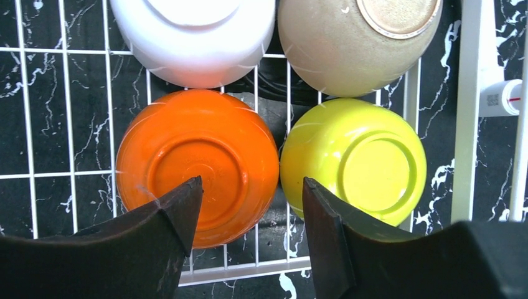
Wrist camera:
* **left or right from the gripper to the bowl at <198, 134>:** left
* **left or right from the gripper to the dish rack at <479, 71>:** right
* **the dish rack at <479, 71> approach-axis distance ahead of gripper (inches):** 5.8
* **fingertip advance needed to reach the bowl at <198, 134> (inches):** 0.8
